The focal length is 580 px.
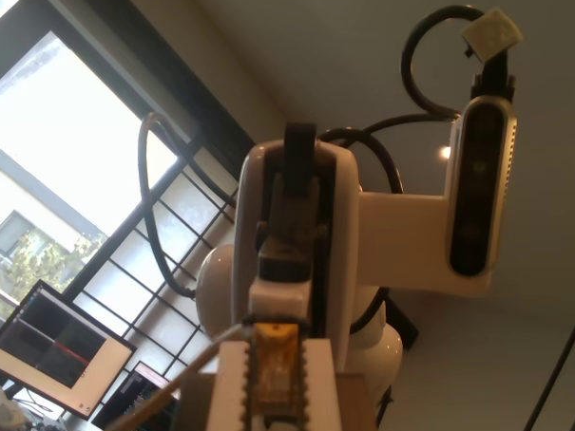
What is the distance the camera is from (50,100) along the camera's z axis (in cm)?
274.1

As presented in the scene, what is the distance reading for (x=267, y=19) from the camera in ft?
8.208

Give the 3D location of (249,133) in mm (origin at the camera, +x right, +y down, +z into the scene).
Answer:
(-189, -409, 2891)

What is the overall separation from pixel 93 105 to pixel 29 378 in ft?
4.794

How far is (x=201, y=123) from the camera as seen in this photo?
2901mm

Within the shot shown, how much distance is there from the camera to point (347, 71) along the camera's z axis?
2500 millimetres

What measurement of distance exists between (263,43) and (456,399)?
229.5 cm

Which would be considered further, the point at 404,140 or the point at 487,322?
the point at 487,322

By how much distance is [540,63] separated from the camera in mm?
1929

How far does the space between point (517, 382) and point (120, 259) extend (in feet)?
7.462

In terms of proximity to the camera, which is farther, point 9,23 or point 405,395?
point 405,395

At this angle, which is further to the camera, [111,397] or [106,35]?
[106,35]

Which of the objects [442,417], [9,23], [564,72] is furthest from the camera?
[442,417]

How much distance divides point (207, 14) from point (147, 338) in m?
1.634

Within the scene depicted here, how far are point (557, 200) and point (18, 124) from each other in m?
2.408

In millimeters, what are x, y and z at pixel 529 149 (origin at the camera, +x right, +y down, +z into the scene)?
(953, -259, 2299)

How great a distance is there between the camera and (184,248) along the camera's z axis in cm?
323.9

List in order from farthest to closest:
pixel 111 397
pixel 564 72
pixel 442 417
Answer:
pixel 442 417, pixel 111 397, pixel 564 72

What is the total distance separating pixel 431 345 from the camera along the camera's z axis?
3.816 m

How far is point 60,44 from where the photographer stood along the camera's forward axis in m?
2.751

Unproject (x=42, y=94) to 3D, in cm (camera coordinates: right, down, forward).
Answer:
(-113.8, -56.2, 272.1)

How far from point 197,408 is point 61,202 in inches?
114.04

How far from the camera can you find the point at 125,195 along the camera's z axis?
2974 mm
